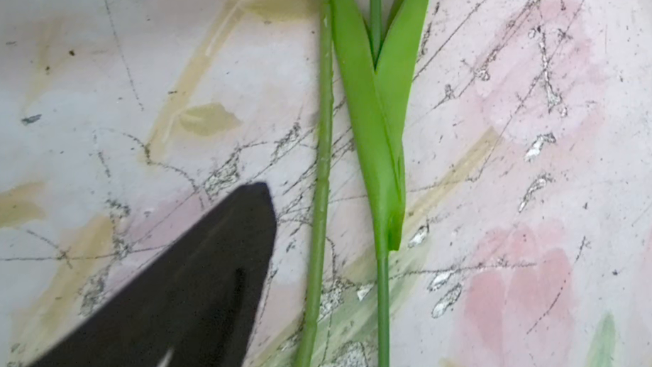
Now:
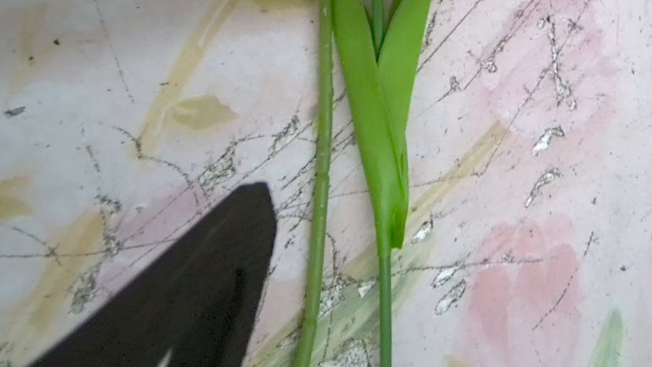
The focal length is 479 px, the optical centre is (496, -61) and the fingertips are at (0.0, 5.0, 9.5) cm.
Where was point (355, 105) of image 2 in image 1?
[354, 112]
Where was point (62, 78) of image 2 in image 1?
[76, 87]
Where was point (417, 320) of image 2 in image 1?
[413, 323]
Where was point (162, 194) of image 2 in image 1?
[169, 199]
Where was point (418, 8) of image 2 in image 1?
[413, 19]
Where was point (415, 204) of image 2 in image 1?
[411, 209]
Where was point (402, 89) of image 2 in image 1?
[399, 96]
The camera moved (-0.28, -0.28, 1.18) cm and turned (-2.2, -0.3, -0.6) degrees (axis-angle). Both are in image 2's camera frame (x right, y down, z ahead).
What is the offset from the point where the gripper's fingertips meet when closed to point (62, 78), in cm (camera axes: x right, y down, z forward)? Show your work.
Same point in image 1: (76, 87)
Lens distortion: small
Without the rotation = (76, 87) rotated by (2.2, 0.3, 0.6) degrees = (84, 62)
Disparity in x = 84 - 62 = 22 px
Pixels from centre = 84 - 496 = -412 px
Depth = (focal length × move right - pixels from centre × move ahead) / disparity = (479 × (-0.28) - (-412) × 1.18) / 22 = (-134.12 - (-486.16)) / 22 = 352.04 / 22 = 16.0 cm
Right of the camera ≈ -14.6 cm
Down from the camera ≈ 4.4 cm
From the fingertips = (right, down, depth) - fingertips = (-14.6, 4.4, 16.0) - (0.0, 5.0, 9.5) = (-14.6, -0.6, 6.5) cm
Between the fingers? no
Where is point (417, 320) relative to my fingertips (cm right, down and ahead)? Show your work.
Same point in image 1: (413, 323)
Lens distortion: small
Without the rotation = (413, 323) rotated by (2.2, 0.3, 0.6) degrees = (414, 293)
Disparity in y = 293 - 320 = -27 px
Pixels from centre = 293 - (-61) = 354 px
Depth = (focal length × move down - pixels from centre × move ahead) / disparity = (479 × (-0.28) - 354 × 1.18) / (-27) = (-134.12 - 417.72) / (-27) = -551.84 / (-27) = 20.4 cm
Right of the camera ≈ -3.4 cm
Down from the camera ≈ 15.2 cm
From the fingertips = (right, down, depth) - fingertips = (-3.4, 15.2, 20.4) - (0.0, 5.0, 9.5) = (-3.4, 10.2, 10.9) cm
Between the fingers? no
